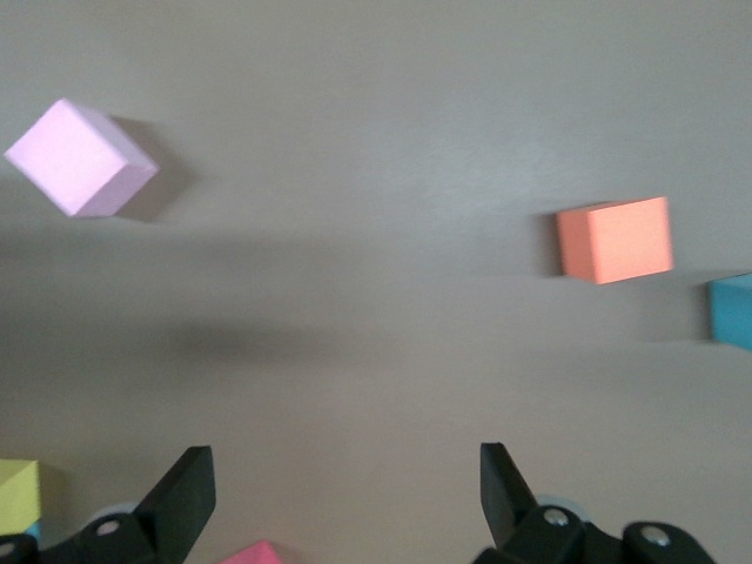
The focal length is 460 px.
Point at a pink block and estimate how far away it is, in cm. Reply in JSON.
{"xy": [74, 153], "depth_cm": 33.0}
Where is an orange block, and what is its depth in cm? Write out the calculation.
Position in the image: (615, 241)
Edge pixels: (611, 202), (621, 279)
Apparent size = sqrt((621 - 611)^2 + (279 - 202)^2) = 78 px
Actual size: about 6.2 cm
Depth = focal length * actual size / apparent size = 460 * 6.2 / 78 = 36.6 cm
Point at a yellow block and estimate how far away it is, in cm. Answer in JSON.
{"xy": [19, 475], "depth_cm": 40.6}
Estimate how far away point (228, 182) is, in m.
0.395
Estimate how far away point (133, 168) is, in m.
0.348
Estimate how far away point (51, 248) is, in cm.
39.7
